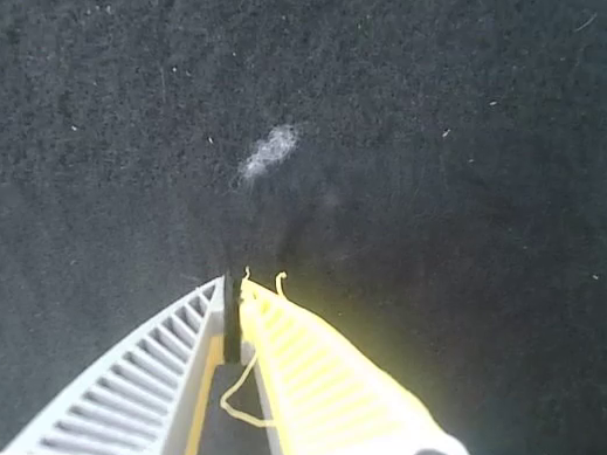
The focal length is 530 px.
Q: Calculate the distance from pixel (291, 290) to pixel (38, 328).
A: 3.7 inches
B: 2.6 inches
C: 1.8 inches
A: B
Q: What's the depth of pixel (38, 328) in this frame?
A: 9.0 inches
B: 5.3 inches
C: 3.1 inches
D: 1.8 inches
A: B
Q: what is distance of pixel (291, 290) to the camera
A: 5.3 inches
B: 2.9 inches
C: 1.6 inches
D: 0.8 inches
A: A
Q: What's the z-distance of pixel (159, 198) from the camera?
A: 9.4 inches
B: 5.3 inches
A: B
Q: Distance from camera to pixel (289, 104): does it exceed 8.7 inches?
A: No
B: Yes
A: A
